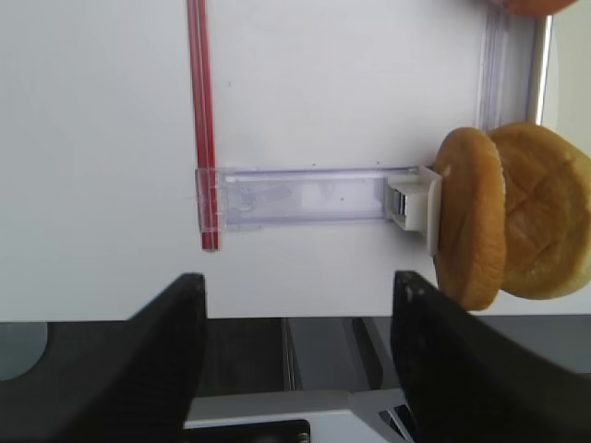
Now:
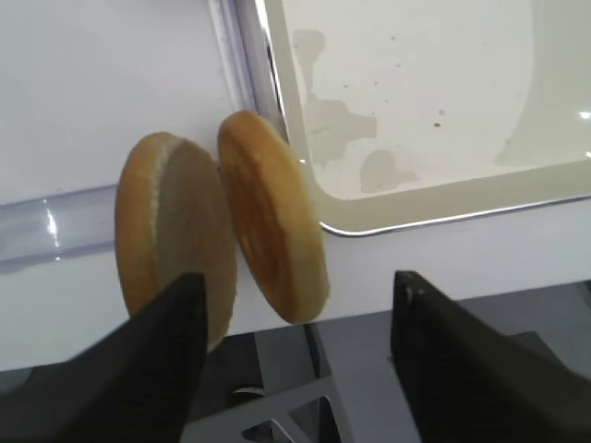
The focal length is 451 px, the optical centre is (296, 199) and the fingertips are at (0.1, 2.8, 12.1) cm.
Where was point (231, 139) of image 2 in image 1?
[520, 141]
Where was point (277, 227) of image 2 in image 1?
[583, 211]
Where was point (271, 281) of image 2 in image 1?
[529, 262]
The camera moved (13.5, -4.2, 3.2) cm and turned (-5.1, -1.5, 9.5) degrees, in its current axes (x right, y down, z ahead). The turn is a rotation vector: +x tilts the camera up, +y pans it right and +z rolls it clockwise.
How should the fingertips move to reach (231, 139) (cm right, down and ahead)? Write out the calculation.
Same point in image 1: (520, 141)
Lens distortion: small
Without the rotation = (520, 141) rotated by (5.1, 1.5, -9.5) degrees = (523, 60)
Shift in x = 523 - 231 = 292 px
Pixels from centre = 523 - 296 = 227 px
Depth = (focal length × move right - pixels from centre × move ahead) / shift = (451 × 13.5 - 227 × 3.2) / 292 = (6088.5 - 726.4) / 292 = 5362.1 / 292 = 18.4 cm
Right of the camera = (x - centre x) × depth / focal length = (231 - 296) × 18.4 / 451 = -2.7 cm
Down from the camera = (y - centre y) × depth / focal length = (139 - 199) × 18.4 / 451 = -2.4 cm
Offset = (right, down, depth) - fingertips = (-2.7, -2.4, 18.4) - (0.1, 2.8, 12.1) = (-2.8, -5.2, 6.3) cm
Between the fingers? no
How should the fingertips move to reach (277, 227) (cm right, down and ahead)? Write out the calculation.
Same point in image 1: (583, 211)
Lens distortion: small
Without the rotation = (583, 211) rotated by (5.1, 1.5, -9.5) degrees = (596, 121)
Shift in x = 596 - 277 = 319 px
Pixels from centre = 596 - 296 = 300 px
Depth = (focal length × move right - pixels from centre × move ahead) / shift = (451 × 13.5 - 300 × 3.2) / 319 = (6088.5 - 960) / 319 = 5128.5 / 319 = 16.1 cm
Right of the camera = (x - centre x) × depth / focal length = (277 - 296) × 16.1 / 451 = -0.7 cm
Down from the camera = (y - centre y) × depth / focal length = (227 - 199) × 16.1 / 451 = 1.0 cm
Offset = (right, down, depth) - fingertips = (-0.7, 1.0, 16.1) - (0.1, 2.8, 12.1) = (-0.8, -1.8, 4.0) cm
Between the fingers? no
